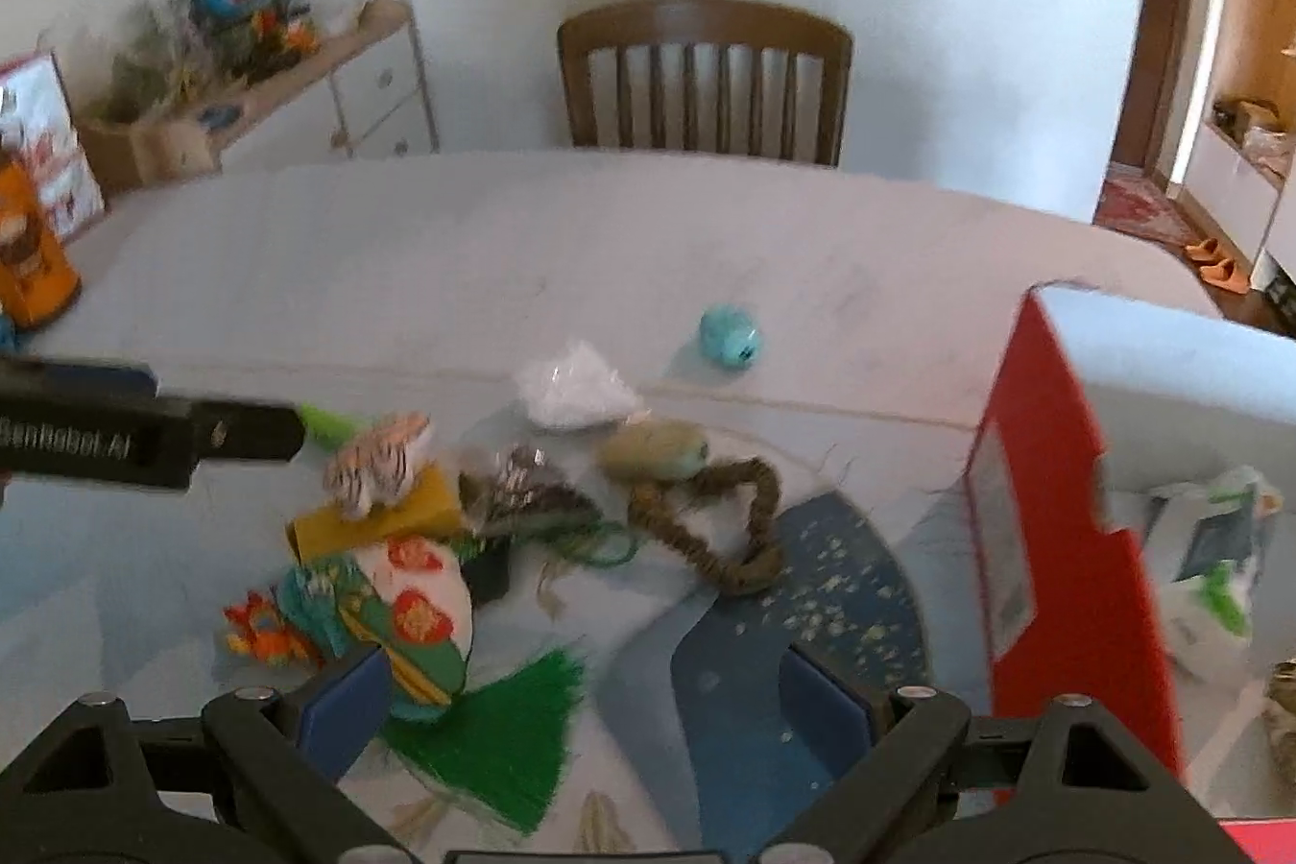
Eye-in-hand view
Looking at the picture, what's the actual width of the small teal roll at [729, 336]?
=> 3.3 centimeters.
2 centimeters of clearance, enough for the white plastic packet at [574, 389]? (Y/N)
=> N.
Please compute the straight-line distance between the white plastic packet at [574, 389] and the small teal roll at [729, 336].
=> 8.8 centimeters.
I want to know how far the white plastic packet at [574, 389] is from the camera.
=> 34.6 centimeters.
